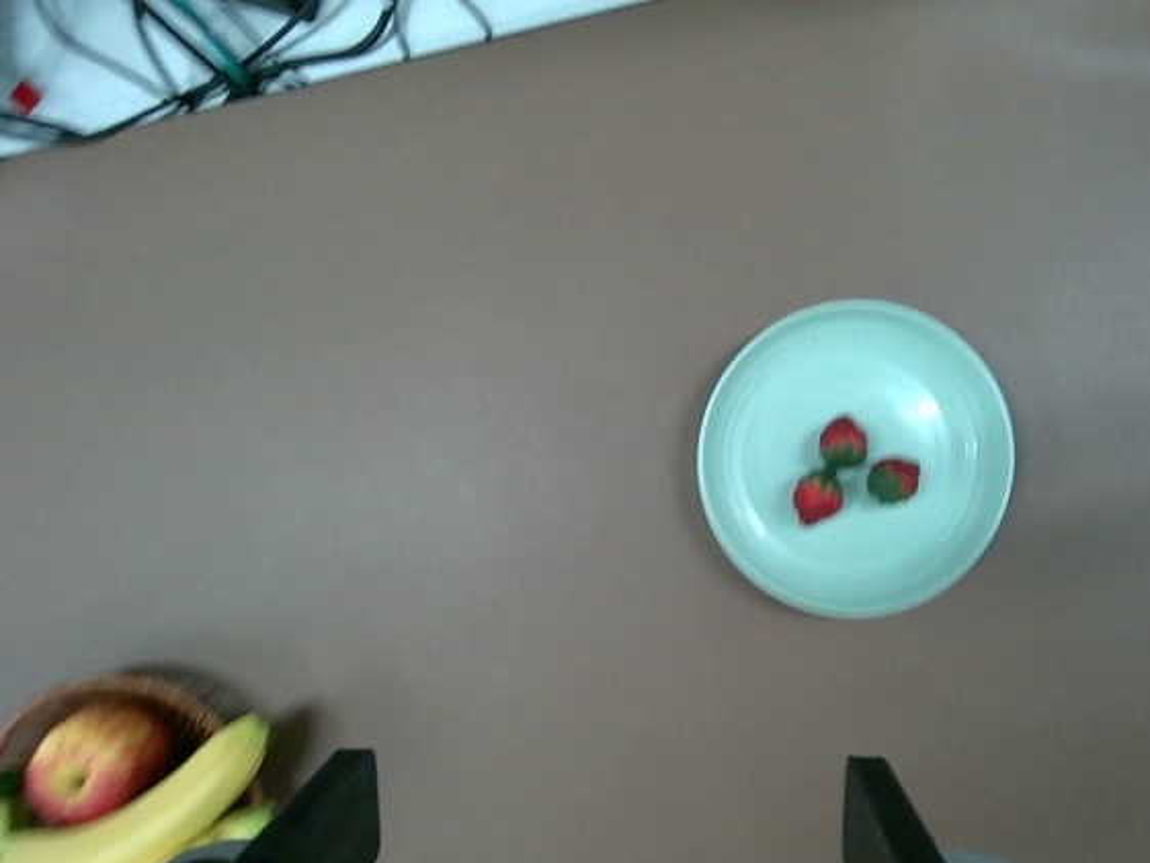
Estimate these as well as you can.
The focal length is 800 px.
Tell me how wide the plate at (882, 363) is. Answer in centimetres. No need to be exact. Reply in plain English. The width of the plate at (882, 363) is 20 centimetres.
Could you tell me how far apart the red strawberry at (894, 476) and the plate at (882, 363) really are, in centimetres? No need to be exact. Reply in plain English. The distance of the red strawberry at (894, 476) from the plate at (882, 363) is about 8 centimetres.
